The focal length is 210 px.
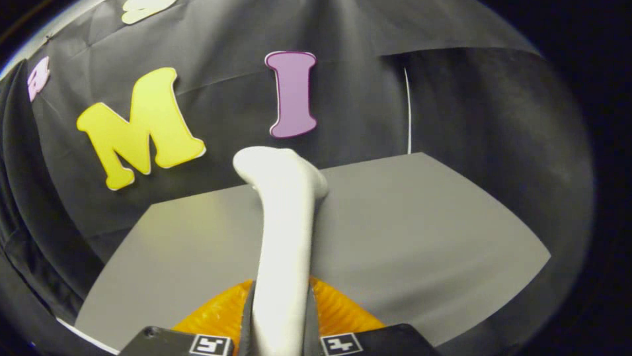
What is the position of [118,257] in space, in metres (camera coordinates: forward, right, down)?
(0.174, -0.269, 0.122)

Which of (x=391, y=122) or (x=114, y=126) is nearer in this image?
(x=114, y=126)

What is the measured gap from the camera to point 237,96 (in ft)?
1.619

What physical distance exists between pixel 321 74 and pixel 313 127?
188 mm

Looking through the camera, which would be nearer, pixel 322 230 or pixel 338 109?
pixel 322 230

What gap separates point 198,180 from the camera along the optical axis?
54.2 cm

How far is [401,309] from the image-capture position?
113mm

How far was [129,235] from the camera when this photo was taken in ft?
0.738

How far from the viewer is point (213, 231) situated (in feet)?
0.739

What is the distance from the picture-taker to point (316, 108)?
0.595 meters

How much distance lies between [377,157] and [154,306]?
69.5cm

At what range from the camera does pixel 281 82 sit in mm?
522

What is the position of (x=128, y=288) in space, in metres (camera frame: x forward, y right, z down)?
(0.127, -0.196, 0.134)

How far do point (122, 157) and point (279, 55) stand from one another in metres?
0.542

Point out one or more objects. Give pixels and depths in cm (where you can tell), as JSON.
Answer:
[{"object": "orange ribbed garment", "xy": [213, 319], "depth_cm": 7.5}, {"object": "grey table", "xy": [414, 239], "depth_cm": 17.9}, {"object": "white garment steamer", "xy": [283, 233]}]

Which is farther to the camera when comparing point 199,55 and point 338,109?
point 338,109

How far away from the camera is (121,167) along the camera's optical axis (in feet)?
1.351

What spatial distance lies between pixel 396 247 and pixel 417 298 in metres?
0.062
